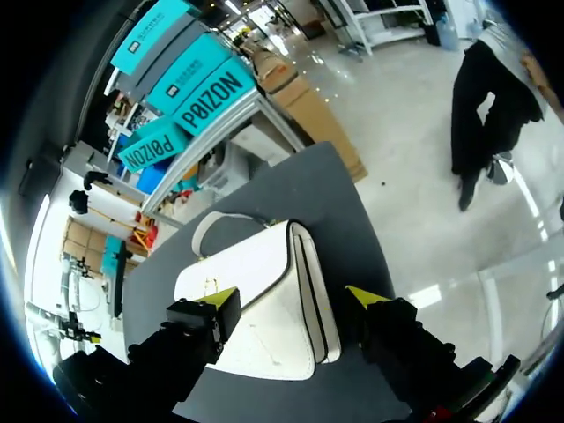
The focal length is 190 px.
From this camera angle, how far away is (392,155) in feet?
3.40

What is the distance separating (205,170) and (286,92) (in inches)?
37.41

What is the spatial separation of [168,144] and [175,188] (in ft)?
5.34

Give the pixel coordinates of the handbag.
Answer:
(264, 300)

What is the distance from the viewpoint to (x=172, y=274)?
1.137 ft

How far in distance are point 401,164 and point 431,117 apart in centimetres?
54.5

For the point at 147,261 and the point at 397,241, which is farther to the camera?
the point at 397,241

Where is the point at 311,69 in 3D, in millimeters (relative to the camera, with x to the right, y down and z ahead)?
(284, -2173, 2058)

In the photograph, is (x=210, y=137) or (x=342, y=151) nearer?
(x=210, y=137)

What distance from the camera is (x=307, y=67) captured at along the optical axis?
2106mm

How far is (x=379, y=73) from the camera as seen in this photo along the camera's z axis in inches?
54.02

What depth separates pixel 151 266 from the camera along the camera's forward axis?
452 mm

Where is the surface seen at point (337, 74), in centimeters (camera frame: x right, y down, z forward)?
(55.1, -173.1, 169.5)

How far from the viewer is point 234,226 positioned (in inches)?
10.94

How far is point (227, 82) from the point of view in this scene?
1.726 feet

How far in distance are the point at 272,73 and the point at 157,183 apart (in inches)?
30.78

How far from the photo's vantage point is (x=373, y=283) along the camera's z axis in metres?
0.15

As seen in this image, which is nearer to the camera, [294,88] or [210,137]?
[294,88]
